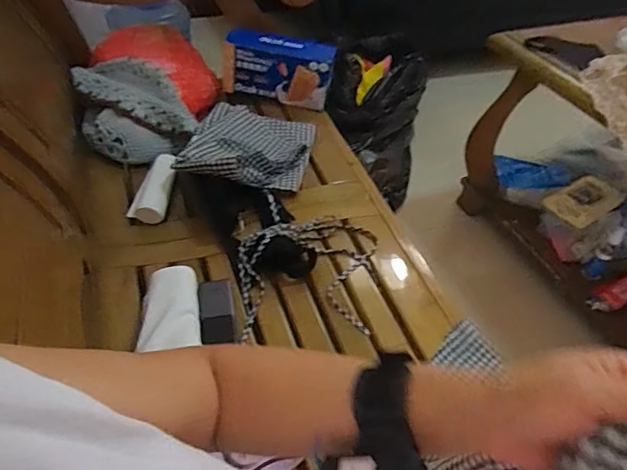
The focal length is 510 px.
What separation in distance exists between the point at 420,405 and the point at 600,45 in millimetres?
1123

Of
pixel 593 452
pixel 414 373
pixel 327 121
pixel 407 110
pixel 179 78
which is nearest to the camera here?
pixel 593 452

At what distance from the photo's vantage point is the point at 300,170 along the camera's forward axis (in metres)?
1.03

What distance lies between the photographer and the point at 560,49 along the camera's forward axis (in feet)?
3.88

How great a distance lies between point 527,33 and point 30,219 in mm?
1079

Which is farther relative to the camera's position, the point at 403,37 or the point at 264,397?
the point at 403,37

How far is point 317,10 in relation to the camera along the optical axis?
163.7cm

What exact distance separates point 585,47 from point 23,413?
127.8 centimetres

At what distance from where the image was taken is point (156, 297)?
29.91 inches

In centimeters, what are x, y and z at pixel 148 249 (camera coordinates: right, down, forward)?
(-29.4, 2.5, 90.1)

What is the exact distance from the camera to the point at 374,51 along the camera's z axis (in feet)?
5.73

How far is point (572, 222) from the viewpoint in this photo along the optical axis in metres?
1.20

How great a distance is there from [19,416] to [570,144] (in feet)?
4.85

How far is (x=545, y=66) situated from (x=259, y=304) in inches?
29.72

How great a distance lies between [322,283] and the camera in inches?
32.79

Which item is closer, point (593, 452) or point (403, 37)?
point (593, 452)

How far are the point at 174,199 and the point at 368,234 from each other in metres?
0.38

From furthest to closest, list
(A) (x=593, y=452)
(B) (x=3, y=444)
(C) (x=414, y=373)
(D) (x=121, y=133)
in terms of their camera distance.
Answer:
(D) (x=121, y=133) → (C) (x=414, y=373) → (A) (x=593, y=452) → (B) (x=3, y=444)

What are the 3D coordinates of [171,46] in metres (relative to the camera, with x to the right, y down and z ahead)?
(-0.328, -0.434, 1.189)

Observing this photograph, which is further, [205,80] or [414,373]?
[205,80]

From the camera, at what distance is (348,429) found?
33.8 centimetres

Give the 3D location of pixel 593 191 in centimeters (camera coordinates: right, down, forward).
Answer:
(64.2, -10.0, 119.8)

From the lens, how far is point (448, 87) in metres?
1.90
